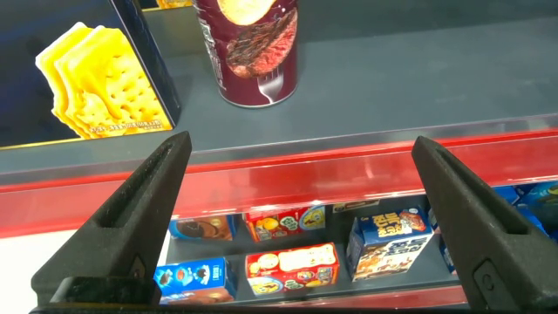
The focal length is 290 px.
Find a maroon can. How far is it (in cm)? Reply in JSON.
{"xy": [248, 26], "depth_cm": 17.0}
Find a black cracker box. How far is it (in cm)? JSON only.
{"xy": [88, 86], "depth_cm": 17.2}
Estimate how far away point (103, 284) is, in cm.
6.4
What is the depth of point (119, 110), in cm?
18.7
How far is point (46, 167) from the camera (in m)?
0.19
